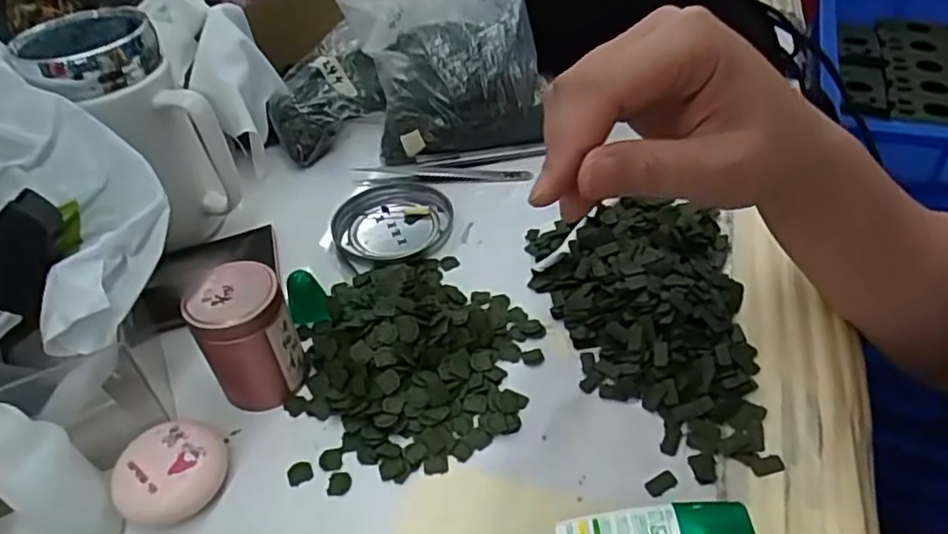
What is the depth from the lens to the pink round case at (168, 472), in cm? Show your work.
Opposite edges: (112, 472), (227, 472)
Physical span parallel to the image plane ≈ 5.2 cm
Apparent span = 227 - 112 = 115 px
Focal length ≈ 650 px
Distance = focal length · physical span / apparent span = 650 · 5.2 / 115 = 29.4 cm
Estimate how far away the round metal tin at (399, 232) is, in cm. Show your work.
Opposite edges: (331, 236), (453, 208)
Physical span parallel to the image plane ≈ 8.4 cm
Apparent span = √((453 - 331)² + (236 - 208)²) = 125 px
Distance = focal length · physical span / apparent span = 650 · 8.4 / 125 = 43.7 cm
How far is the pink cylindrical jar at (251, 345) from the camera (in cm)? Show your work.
Opposite edges: (213, 267), (281, 405)
Physical span parallel to the image plane ≈ 7.7 cm
Apparent span = √((281 - 213)² + (405 - 267)²) = 154 px
Distance = focal length · physical span / apparent span = 650 · 7.7 / 154 = 32.5 cm
